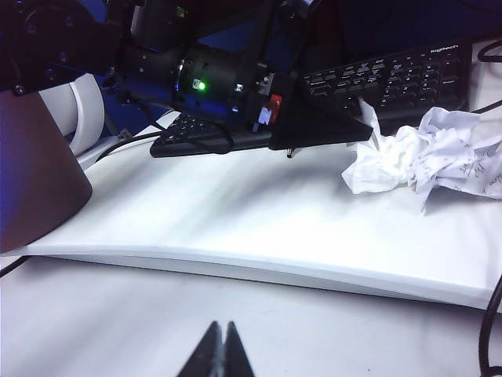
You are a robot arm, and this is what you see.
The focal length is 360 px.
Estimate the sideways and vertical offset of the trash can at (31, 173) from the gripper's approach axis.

Left by 26.9 cm, down by 13.2 cm

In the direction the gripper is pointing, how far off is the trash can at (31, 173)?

31.1 cm

